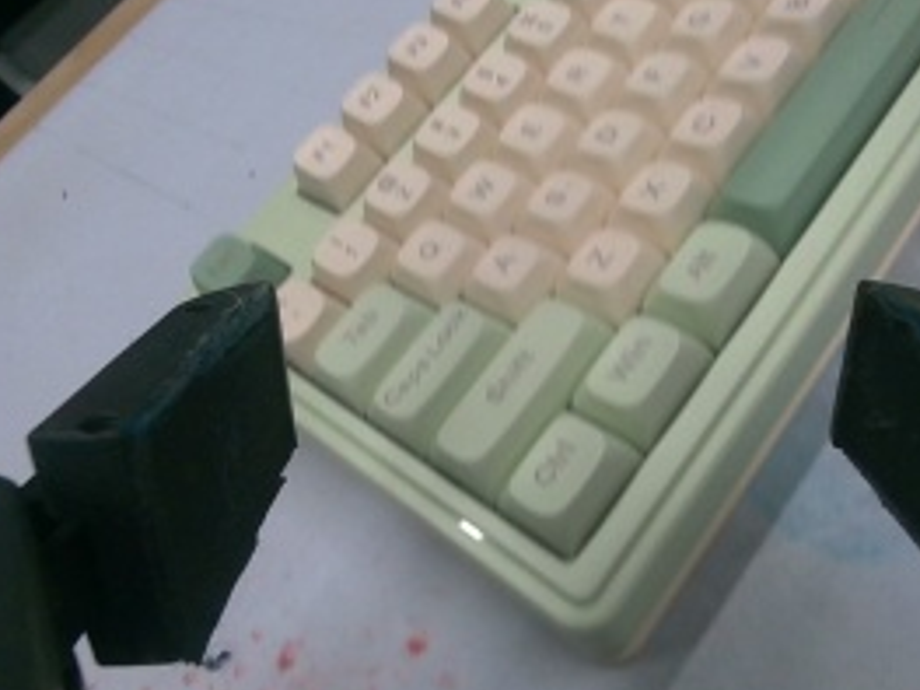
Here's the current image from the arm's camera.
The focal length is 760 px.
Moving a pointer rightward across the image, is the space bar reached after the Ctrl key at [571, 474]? yes
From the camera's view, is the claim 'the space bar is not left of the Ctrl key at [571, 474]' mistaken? no
